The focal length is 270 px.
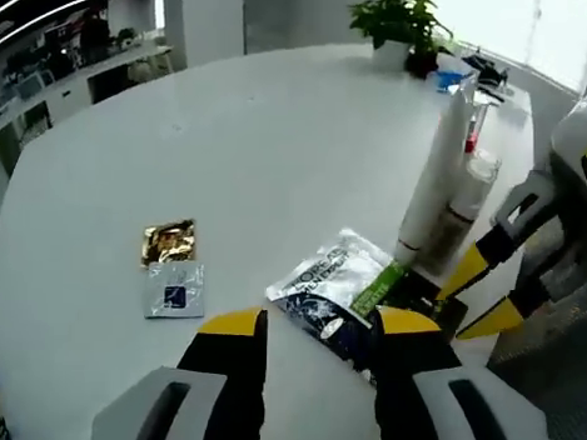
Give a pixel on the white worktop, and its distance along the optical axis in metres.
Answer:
(135,178), 0.362 metres

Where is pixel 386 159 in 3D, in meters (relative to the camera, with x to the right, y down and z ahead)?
(0.143, -0.093, 0.386)

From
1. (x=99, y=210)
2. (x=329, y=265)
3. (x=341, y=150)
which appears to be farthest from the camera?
(x=341, y=150)

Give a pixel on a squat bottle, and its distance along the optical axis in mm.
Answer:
[466, 190], 171 mm

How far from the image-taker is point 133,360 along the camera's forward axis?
0.179 m

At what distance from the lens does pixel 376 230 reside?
0.286 metres

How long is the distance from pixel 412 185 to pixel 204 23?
2.667 meters

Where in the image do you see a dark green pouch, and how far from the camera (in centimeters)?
[379, 293], 22.6 centimeters

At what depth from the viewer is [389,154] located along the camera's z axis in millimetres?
397

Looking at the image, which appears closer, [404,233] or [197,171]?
[404,233]

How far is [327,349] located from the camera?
0.641ft

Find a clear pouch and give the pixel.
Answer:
(327, 276)

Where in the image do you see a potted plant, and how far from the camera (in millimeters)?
[396, 15], 698 millimeters

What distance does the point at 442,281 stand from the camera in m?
0.232

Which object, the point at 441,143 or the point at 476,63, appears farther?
the point at 476,63

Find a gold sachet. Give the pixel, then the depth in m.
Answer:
(170, 241), 0.276 m

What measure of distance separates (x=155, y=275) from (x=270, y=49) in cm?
331.7

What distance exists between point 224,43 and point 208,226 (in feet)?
9.067

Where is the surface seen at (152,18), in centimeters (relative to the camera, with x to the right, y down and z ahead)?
(-274.7, -363.4, 332.1)

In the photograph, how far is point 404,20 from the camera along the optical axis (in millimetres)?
659

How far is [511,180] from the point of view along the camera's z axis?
35.2 centimetres

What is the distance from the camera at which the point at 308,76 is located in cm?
72.1

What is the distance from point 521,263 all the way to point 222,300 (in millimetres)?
345
